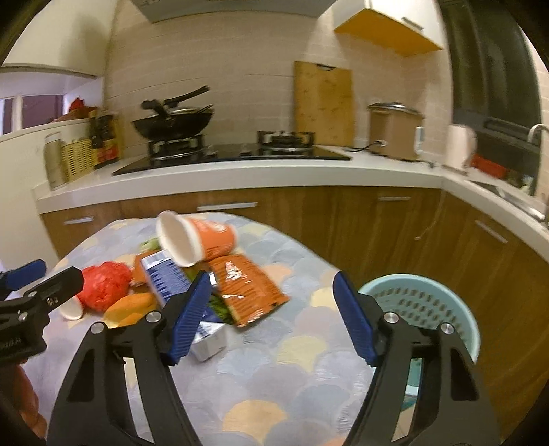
Which would the camera see as farther away: the table at (274, 377) or the pale blue basket at (442, 308)?
The more distant is the pale blue basket.

From this vantage point, how far off is the orange paper cup at (197, 240)? Report lengths in mm.
Roughly 246 mm from the viewpoint.

Of the spot at (321, 70) and the orange snack wrapper at (247, 288), which is a longer way from the camera?
My answer is the spot at (321, 70).

